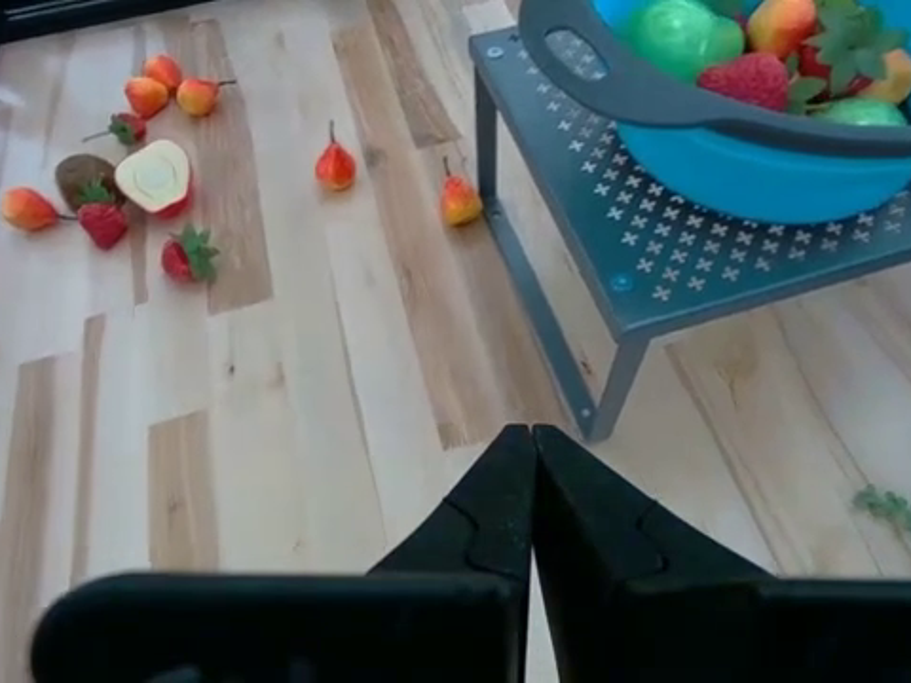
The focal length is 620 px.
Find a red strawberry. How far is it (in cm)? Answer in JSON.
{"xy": [748, 78], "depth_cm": 25.2}
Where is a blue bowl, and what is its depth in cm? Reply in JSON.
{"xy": [773, 167], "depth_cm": 22.3}
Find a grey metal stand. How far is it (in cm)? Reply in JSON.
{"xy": [682, 264], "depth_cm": 26.8}
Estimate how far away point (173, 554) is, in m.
0.347
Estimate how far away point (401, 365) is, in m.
0.405
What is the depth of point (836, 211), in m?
0.253
